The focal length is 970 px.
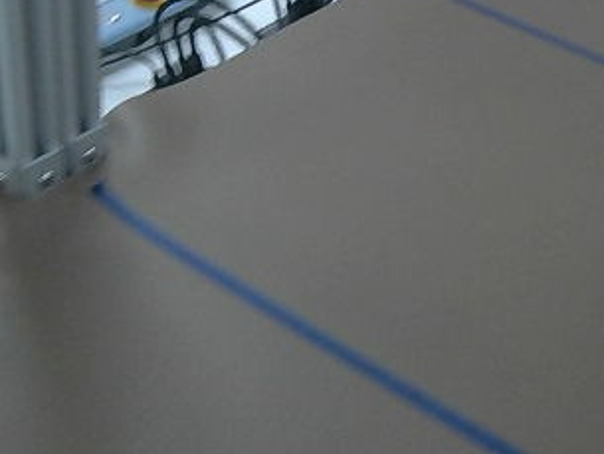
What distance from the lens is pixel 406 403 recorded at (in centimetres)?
48.6

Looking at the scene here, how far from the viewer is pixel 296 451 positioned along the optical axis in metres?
0.47

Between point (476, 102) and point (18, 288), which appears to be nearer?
point (18, 288)

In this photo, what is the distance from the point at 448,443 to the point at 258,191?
0.701 feet

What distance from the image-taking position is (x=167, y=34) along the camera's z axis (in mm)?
943

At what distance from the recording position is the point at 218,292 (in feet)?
1.79

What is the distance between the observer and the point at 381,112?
0.68 m

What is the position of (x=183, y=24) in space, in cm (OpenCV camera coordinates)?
(-11.5, -19.8, 96.2)

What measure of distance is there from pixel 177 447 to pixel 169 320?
0.08 meters

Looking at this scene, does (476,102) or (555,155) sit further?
(476,102)

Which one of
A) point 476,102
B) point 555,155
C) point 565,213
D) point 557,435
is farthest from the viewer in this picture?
point 476,102

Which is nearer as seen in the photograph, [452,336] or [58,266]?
[452,336]

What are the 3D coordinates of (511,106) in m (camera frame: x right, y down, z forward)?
(0.151, -0.087, 0.684)

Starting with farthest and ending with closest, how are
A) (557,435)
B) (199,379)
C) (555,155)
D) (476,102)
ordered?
(476,102) > (555,155) > (199,379) > (557,435)

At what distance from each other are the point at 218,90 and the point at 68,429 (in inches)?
11.29

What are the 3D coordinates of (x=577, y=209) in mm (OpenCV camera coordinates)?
(174, -10, 596)

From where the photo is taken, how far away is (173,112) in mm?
671

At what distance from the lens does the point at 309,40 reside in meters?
0.75

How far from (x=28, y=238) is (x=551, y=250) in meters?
0.30

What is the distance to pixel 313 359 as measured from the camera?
509mm

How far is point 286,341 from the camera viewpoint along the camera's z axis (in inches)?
20.41

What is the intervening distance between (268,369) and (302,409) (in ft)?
0.10

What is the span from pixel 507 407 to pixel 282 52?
0.36 m
